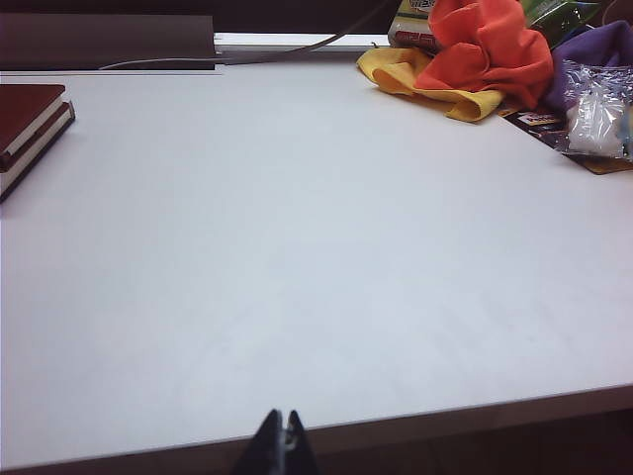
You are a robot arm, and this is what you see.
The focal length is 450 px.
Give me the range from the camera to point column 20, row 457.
Around 20.0 cm.
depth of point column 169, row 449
Around 21.0 cm.
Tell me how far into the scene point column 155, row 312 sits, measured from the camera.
Around 27.5 cm.
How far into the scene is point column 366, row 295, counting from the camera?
Around 29.8 cm.
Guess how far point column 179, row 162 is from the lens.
Around 42.9 cm.
